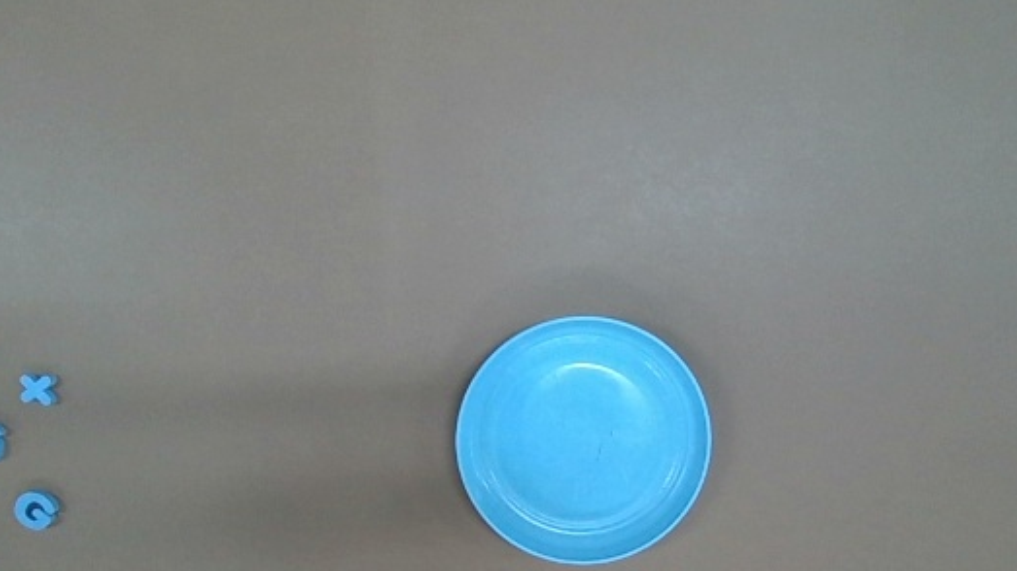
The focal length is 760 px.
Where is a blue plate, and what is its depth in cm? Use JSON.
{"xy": [582, 437], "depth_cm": 60.3}
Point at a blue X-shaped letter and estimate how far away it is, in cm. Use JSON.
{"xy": [37, 385], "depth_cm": 59.9}
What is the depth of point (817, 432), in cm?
60.5
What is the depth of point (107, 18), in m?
0.561
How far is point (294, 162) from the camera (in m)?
0.576
